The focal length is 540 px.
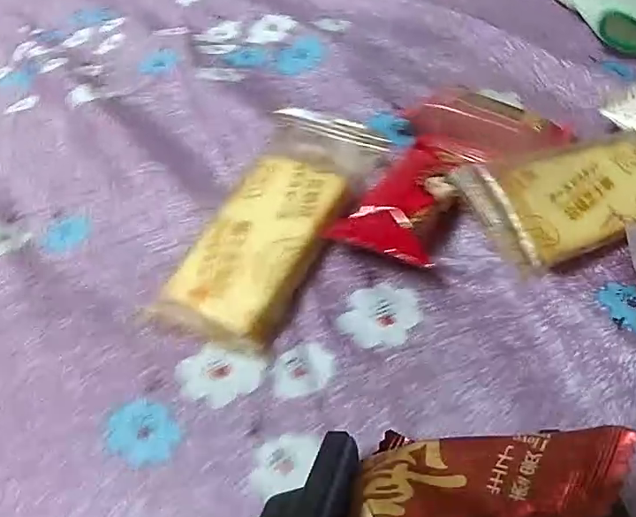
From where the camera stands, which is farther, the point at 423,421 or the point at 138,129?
the point at 138,129

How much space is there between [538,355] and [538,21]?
0.22 metres

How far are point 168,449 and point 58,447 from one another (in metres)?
0.04

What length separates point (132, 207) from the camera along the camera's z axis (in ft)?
0.66

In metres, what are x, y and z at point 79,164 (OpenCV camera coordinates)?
(-0.106, -0.042, 0.221)

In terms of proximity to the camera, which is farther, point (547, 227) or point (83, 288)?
point (83, 288)

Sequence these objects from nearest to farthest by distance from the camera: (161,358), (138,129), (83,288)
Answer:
1. (161,358)
2. (83,288)
3. (138,129)

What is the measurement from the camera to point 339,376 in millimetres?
150

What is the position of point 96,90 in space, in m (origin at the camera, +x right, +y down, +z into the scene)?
(-0.118, -0.086, 0.257)

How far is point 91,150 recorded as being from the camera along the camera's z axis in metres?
0.23

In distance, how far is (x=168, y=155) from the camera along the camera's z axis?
0.22m

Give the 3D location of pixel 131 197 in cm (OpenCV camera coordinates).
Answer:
(-7.4, -2.4, 20.4)

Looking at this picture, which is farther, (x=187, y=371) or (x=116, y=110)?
(x=116, y=110)

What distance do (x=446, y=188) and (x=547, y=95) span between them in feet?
0.32

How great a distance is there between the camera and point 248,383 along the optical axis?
0.15 metres

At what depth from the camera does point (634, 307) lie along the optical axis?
15.1 centimetres

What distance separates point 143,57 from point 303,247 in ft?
0.58

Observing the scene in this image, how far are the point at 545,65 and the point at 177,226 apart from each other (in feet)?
0.59

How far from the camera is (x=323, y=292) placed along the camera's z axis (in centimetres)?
16.9

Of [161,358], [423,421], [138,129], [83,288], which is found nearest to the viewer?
[423,421]

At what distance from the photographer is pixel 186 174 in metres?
0.21

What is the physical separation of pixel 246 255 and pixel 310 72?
0.381ft

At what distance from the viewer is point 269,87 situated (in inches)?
9.37
